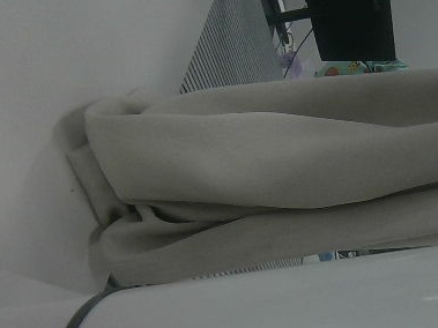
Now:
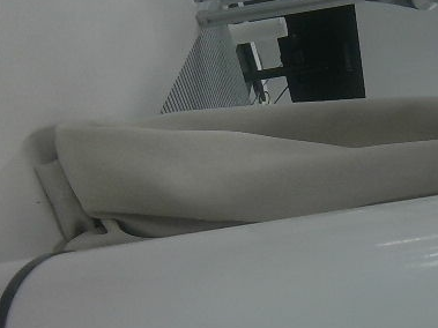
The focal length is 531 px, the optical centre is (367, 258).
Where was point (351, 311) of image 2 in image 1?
out of view
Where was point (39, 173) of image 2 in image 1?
[73, 160]
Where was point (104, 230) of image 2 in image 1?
[139, 217]
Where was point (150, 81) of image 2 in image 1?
[176, 45]
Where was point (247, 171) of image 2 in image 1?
[283, 157]
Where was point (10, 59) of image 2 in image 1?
[36, 41]
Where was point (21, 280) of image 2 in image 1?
[73, 324]
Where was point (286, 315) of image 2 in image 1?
out of view
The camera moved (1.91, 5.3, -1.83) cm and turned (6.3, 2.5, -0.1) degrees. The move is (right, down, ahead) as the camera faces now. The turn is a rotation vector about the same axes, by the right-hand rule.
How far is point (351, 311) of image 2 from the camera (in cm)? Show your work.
Same point in image 1: out of view, so can't triangulate
Depth ≈ 26.0 cm
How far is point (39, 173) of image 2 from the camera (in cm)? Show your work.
Same point in image 1: (73, 160)
Lens distortion: small
Without the rotation = (73, 160) rotated by (-6.3, -2.5, 0.1) degrees = (47, 217)
Shift in y = 217 - 173 = 44 px
Pixels from centre = 217 - 258 = -41 px
Depth = (focal length · move down - pixels from centre · move ahead) / shift = (531 · 5.3 - (-41) · (-1.83)) / 44 = (2814.3 - 75.03) / 44 = 2739.27 / 44 = 62.3 cm
